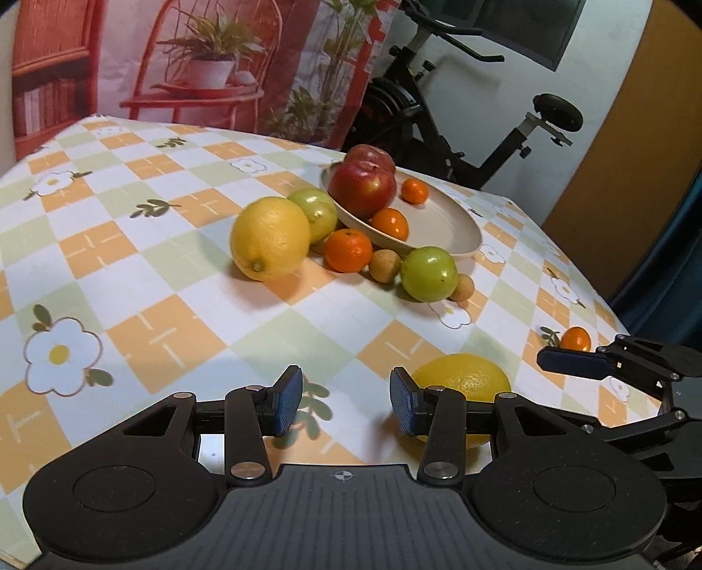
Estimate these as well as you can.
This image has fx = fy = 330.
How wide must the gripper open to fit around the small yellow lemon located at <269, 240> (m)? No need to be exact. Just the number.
0.06
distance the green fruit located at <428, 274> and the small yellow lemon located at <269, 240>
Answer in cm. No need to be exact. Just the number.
12
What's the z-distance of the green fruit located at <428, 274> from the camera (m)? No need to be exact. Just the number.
0.24
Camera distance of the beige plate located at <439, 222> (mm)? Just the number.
388
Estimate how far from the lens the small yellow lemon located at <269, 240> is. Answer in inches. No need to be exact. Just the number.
8
